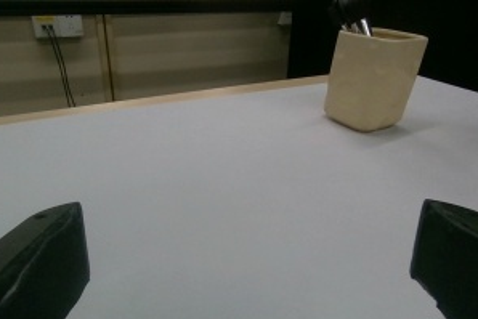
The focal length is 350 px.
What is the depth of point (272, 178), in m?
0.331
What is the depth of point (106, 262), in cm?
23.3
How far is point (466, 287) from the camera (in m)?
0.081
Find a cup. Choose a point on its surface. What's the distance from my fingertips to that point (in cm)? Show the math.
Where the fingertips would meet: pixel (245, 215), depth ≈ 11.4 cm
Cup: pixel (374, 76), depth ≈ 39.1 cm
Ahead = object depth - fingertip depth = 39.1 - 11.4 = 27.7 cm
Right of the fingertips ≈ 17.0 cm
Down from the fingertips ≈ -13.9 cm
Straight-line distance = √(ahead² + right² + down²) = √(27.7² + 17.0² + (-13.9)²) = 35.3 cm
